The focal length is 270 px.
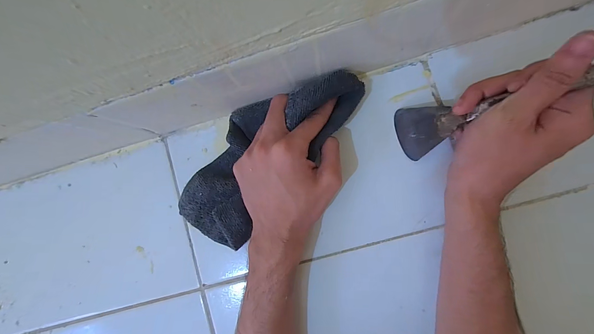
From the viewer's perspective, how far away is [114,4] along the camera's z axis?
0.121m

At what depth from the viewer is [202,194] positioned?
287 mm

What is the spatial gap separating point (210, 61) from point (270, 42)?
0.144ft

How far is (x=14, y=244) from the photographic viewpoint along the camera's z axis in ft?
1.127

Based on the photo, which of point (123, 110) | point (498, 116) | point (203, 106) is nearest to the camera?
point (498, 116)

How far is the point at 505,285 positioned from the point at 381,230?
0.338ft

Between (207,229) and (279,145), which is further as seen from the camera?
(207,229)

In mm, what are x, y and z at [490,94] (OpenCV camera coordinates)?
(154, -58, 213)

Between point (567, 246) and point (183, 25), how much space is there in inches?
18.77

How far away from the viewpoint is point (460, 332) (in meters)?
0.217

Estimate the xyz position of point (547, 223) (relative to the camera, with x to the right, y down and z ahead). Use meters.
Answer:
(0.330, 0.074, 0.352)

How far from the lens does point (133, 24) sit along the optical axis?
136mm

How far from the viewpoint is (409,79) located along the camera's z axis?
0.276 metres

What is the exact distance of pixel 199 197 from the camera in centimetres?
28.8

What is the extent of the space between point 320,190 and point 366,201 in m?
0.069

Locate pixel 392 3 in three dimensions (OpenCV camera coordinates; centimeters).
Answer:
(6.2, -10.6, 17.4)

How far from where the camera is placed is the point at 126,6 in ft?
0.406

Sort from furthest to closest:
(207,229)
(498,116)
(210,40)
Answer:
(207,229) > (498,116) > (210,40)

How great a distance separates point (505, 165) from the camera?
0.197m

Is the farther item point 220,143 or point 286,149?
point 220,143

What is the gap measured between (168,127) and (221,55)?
0.157 m

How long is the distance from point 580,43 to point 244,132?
26.1 centimetres

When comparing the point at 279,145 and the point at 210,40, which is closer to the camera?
the point at 210,40
